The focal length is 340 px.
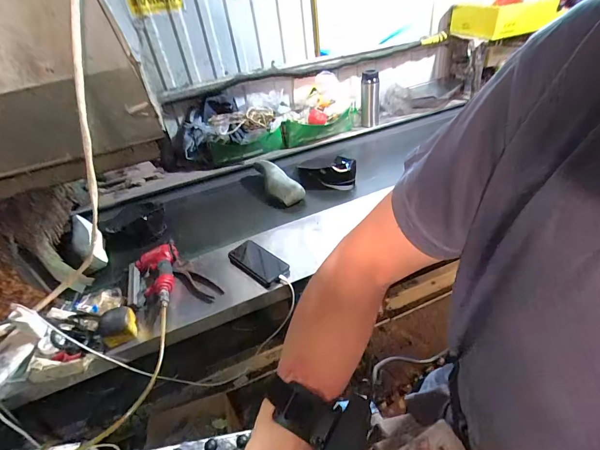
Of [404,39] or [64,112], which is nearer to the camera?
[64,112]

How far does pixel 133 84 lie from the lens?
70.0cm

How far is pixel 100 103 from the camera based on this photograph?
69.7 cm

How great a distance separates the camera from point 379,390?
1.468 m

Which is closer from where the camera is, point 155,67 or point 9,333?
point 9,333

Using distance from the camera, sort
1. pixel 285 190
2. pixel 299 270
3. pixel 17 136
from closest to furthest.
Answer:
1. pixel 17 136
2. pixel 299 270
3. pixel 285 190

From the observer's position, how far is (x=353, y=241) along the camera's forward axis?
1.322 feet

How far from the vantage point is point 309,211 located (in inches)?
49.70

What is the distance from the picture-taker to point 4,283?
0.784 meters

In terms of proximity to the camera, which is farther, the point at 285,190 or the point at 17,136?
the point at 285,190

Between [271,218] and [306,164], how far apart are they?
34.5 centimetres

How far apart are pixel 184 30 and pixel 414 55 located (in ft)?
3.386

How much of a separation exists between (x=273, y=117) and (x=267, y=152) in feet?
0.496

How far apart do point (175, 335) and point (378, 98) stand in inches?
51.55

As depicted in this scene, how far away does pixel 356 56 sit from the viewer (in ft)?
5.041

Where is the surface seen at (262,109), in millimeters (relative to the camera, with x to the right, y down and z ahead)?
(-163, -496, 1467)

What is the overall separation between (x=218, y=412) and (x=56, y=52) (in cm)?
126.6

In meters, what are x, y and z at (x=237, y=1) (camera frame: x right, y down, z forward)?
(-0.253, -0.903, 1.386)

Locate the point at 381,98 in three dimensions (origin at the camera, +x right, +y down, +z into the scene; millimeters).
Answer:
(374, -583, 1580)

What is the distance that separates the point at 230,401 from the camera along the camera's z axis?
1.367 meters

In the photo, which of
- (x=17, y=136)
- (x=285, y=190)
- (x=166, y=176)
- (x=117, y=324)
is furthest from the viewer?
(x=166, y=176)

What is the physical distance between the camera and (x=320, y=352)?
0.346 metres

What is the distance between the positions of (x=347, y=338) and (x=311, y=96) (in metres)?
1.373
